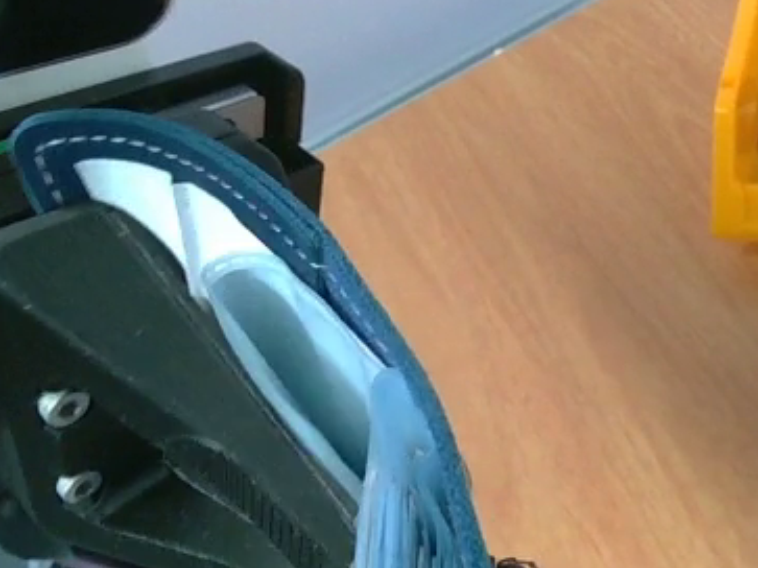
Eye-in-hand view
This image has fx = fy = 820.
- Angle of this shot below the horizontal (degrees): 48
